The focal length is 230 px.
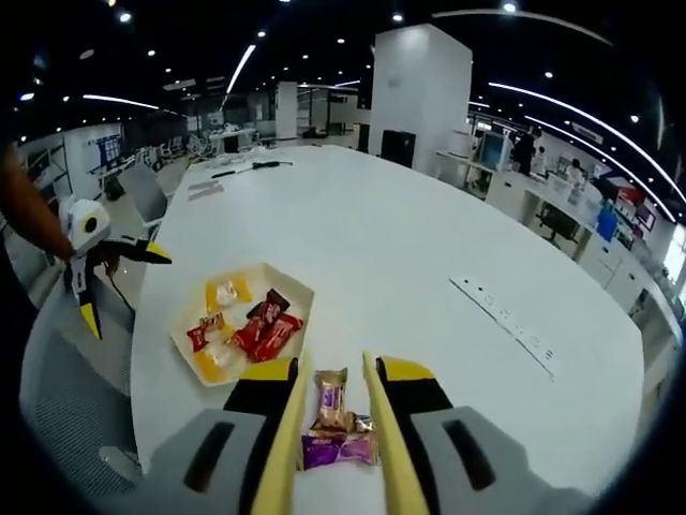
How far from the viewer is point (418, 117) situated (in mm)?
2269

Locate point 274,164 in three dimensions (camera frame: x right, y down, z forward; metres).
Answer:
(-0.333, -0.492, 1.059)

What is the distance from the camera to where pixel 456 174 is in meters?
2.81

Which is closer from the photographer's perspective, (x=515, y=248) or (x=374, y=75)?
(x=515, y=248)

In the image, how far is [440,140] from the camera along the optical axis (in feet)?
8.12

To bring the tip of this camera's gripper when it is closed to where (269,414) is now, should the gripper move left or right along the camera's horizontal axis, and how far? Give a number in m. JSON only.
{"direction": "left", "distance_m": 0.035}

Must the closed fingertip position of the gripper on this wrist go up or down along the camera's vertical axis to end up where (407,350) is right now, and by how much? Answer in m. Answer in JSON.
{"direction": "down", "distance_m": 0.067}

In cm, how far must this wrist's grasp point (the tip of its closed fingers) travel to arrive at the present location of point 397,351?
17.9

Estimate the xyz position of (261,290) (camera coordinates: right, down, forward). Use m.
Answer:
(-0.128, 0.049, 0.351)

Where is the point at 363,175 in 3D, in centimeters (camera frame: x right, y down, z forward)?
(10.8, -37.5, 95.0)

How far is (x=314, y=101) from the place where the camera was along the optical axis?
5.34 m

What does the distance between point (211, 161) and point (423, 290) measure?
1448 millimetres

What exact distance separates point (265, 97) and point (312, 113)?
4.901 ft

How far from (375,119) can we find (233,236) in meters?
3.18

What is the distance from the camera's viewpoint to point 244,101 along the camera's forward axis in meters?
4.81

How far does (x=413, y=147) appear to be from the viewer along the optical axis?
2.47 meters

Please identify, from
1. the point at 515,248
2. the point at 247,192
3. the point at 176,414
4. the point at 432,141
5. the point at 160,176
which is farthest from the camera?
the point at 160,176

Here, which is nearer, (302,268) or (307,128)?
(302,268)

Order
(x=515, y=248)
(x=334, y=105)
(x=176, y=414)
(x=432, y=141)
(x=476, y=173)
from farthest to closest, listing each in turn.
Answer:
(x=334, y=105) > (x=476, y=173) > (x=432, y=141) > (x=515, y=248) > (x=176, y=414)

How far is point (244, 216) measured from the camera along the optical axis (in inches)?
22.92

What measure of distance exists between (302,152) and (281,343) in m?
1.43

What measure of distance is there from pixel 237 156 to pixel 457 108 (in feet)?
9.63

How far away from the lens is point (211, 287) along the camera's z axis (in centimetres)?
31.9

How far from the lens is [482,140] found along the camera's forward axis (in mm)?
1789

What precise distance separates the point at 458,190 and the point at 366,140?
112.37 inches

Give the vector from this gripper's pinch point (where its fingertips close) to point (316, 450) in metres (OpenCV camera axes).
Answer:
(-0.034, 0.132, 0.036)

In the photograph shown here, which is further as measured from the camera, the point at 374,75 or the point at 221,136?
the point at 221,136
